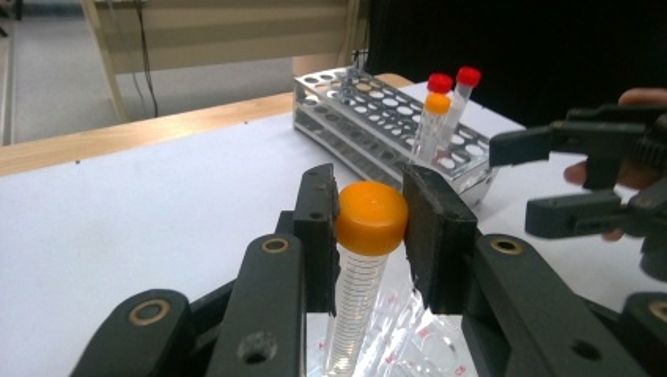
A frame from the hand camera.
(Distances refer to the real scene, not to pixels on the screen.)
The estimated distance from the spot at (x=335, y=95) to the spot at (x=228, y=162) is 14.9 centimeters.
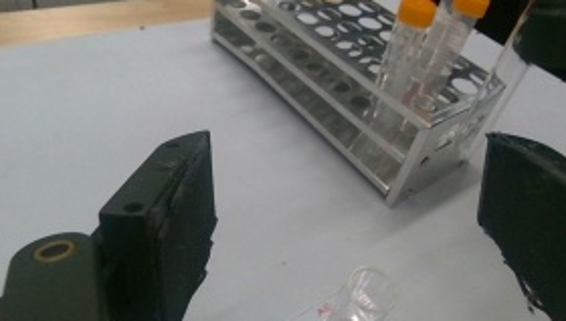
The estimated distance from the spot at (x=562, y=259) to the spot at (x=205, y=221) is 7.0 centimeters.
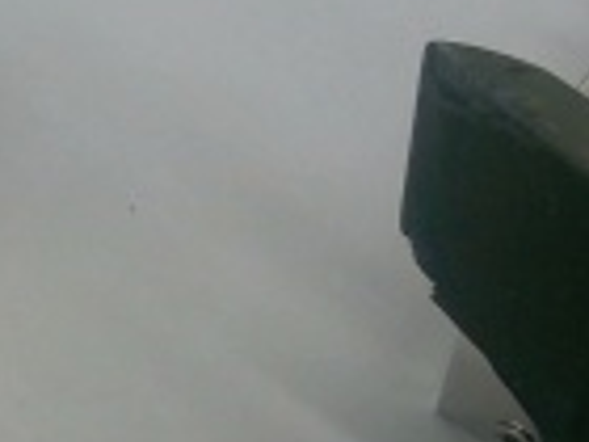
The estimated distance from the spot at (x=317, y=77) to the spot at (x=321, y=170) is 3.9 centimeters.
